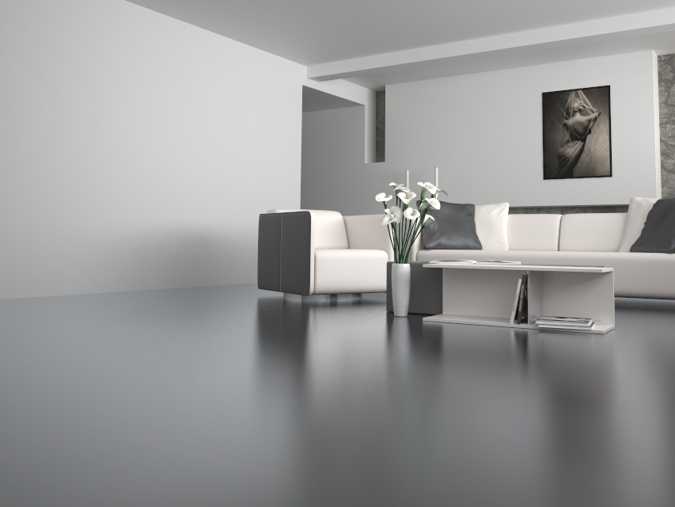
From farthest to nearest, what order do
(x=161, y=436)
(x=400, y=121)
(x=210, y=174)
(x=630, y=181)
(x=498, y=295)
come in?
(x=400, y=121), (x=630, y=181), (x=210, y=174), (x=498, y=295), (x=161, y=436)

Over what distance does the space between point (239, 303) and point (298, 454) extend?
138 inches

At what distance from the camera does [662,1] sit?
571cm

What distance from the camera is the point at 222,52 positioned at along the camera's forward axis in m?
6.87

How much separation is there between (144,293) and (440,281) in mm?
2687

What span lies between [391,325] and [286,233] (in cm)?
183

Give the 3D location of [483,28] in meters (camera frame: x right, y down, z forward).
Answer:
(1.40, -2.16, 6.50)

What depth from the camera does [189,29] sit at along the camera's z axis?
6487mm

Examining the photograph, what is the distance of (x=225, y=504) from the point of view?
3.94 ft

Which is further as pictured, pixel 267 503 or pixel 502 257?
pixel 502 257

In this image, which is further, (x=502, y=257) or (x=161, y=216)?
(x=161, y=216)

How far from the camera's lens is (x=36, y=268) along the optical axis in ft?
17.4

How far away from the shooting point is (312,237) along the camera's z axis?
5.03 metres

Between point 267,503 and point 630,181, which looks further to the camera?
point 630,181

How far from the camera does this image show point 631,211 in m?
5.65

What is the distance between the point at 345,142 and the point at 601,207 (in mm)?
3403

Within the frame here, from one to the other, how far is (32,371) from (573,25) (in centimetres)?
569

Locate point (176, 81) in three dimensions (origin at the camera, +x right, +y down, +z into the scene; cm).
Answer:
(-150, -160, 638)

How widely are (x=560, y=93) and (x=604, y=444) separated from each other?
22.3 feet

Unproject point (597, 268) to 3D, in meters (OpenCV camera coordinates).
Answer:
(1.34, 0.07, 3.62)

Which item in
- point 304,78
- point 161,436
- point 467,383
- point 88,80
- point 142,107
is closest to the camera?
point 161,436

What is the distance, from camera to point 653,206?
546cm

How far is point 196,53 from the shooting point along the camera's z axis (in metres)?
6.57
